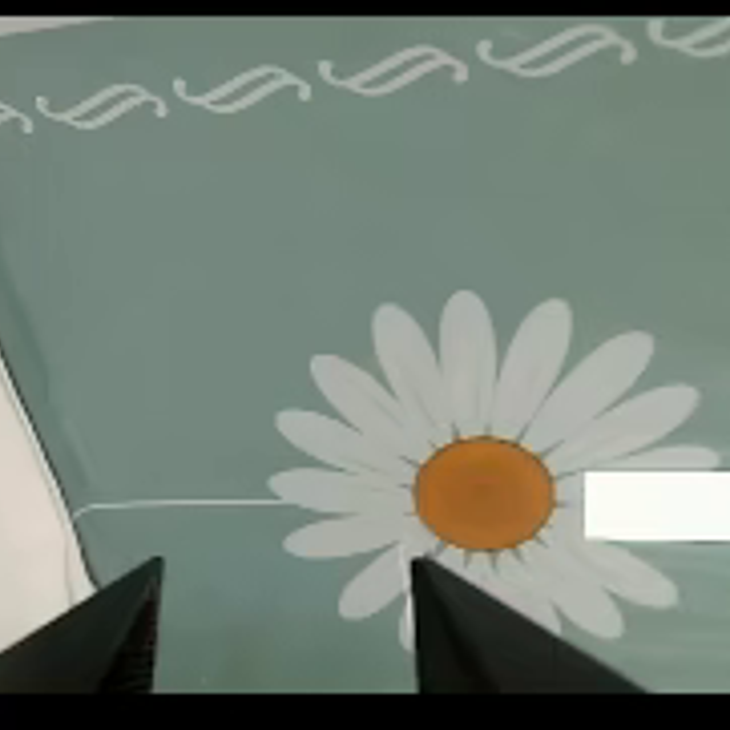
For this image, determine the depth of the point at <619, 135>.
It's roughly 0.22 m from the lens.
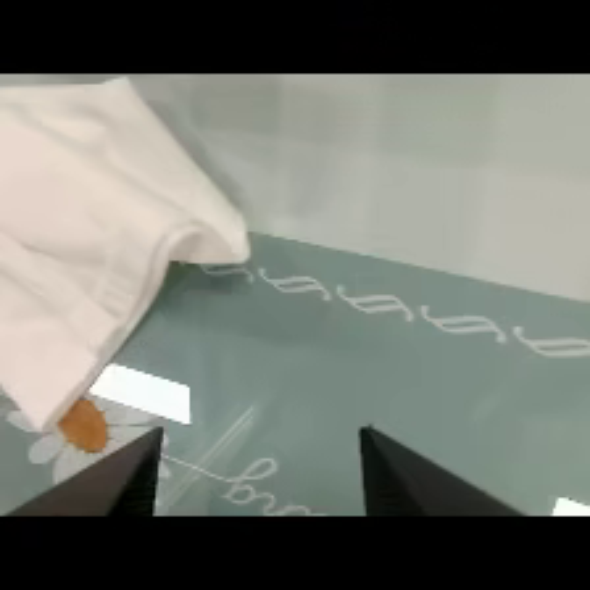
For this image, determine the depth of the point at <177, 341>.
It's roughly 0.30 m from the lens.
